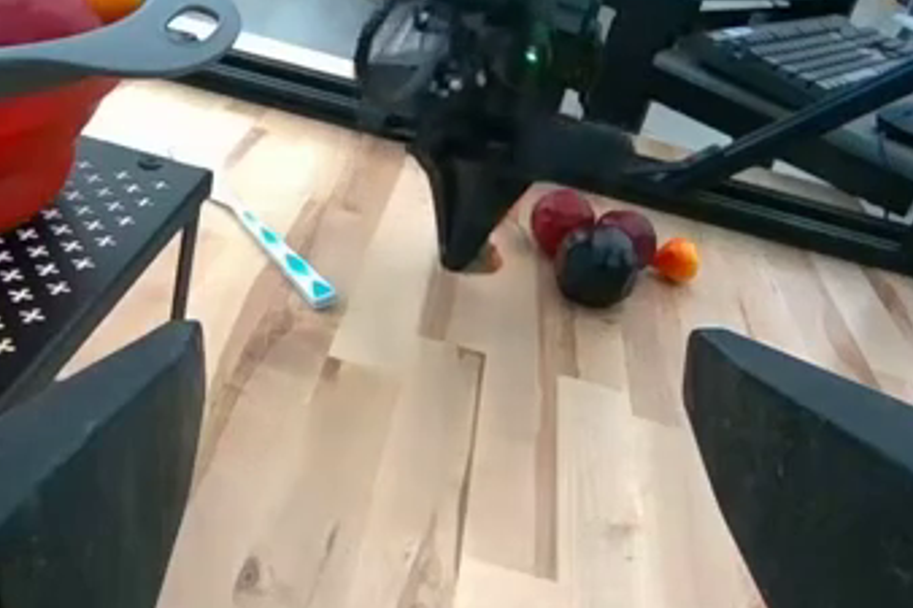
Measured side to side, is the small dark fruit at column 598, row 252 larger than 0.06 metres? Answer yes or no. No.
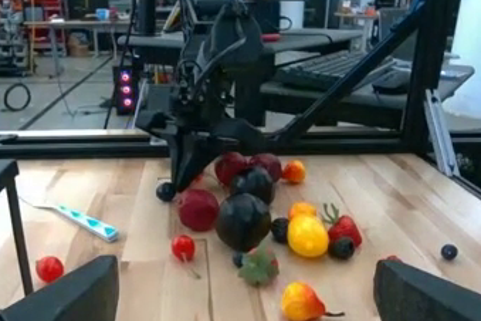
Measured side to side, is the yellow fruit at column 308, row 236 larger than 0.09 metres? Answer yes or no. No.
